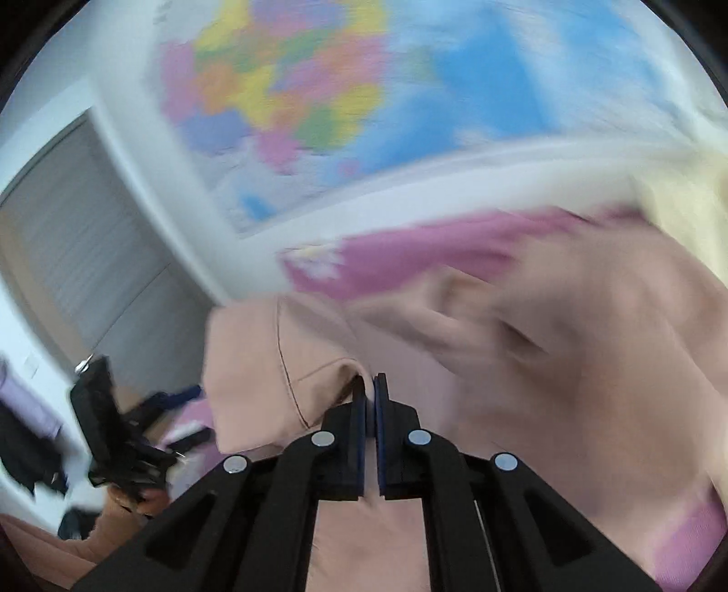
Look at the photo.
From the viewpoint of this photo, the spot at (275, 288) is 83.4 centimeters away.
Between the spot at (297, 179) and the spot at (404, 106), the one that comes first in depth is the spot at (404, 106).
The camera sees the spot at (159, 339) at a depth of 108.3 centimeters.
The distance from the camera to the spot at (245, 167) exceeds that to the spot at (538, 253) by 25.3 centimeters.
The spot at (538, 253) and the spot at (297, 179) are 38.8 centimeters apart.
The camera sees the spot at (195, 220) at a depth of 82.6 centimeters.
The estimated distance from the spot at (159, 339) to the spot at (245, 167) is 106.0 centimeters.
